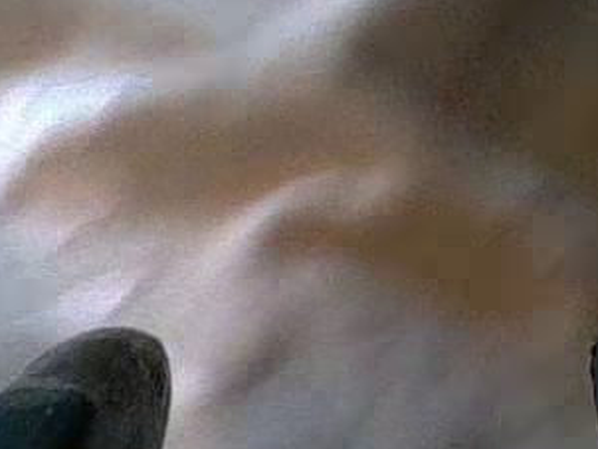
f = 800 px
Between pixel <199, 311> and pixel <58, 438>, the one lying at greater depth is pixel <199, 311>.
The distance between the lens and pixel <426, 396> is 12 cm.
Looking through the camera, pixel <56, 254> is about 13 cm away.
The z-distance from the camera to pixel <52, 281> is 13 cm.
The camera is separated from pixel <290, 362> by 12 cm.
